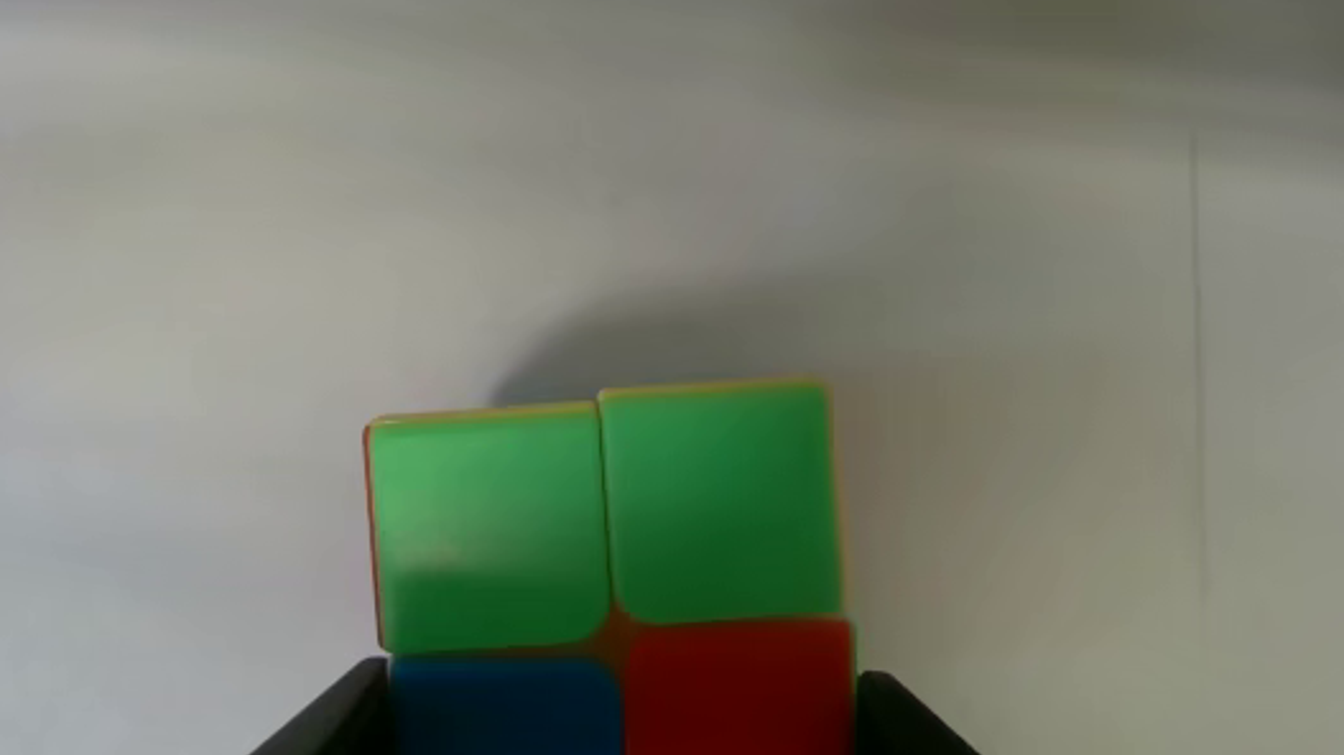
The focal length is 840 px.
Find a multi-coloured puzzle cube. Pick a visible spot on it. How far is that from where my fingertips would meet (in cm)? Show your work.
Where the fingertips would meet: at (628, 683), depth ≈ 9.9 cm
Multi-coloured puzzle cube: at (605, 534), depth ≈ 9.0 cm
Ahead = object depth − fingertip depth = 9.0 − 9.9 = -0.9 cm
Right of the fingertips ≈ -0.2 cm
Down from the fingertips ≈ -1.9 cm
Total distance = √(ahead² + right² + down²) = √((-0.9)² + (-0.2)² + (-1.9)²) = 2.1 cm
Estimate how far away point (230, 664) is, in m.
0.154
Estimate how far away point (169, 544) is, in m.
0.157
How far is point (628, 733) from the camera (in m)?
0.087
